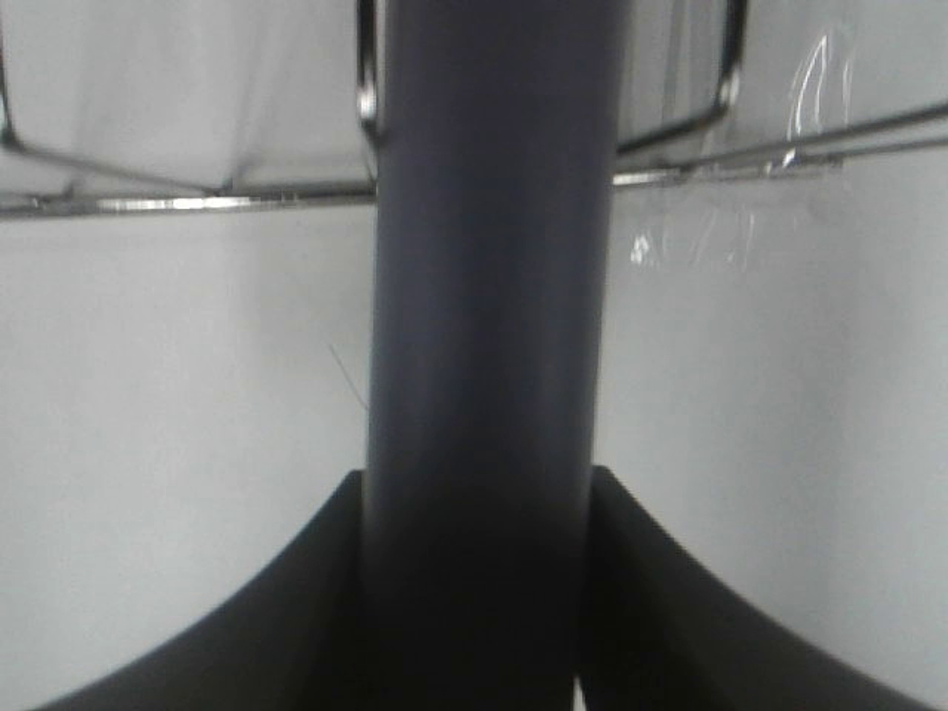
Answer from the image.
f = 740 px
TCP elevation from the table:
3.2 inches
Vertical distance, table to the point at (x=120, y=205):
0.0 inches
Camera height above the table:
7.5 inches
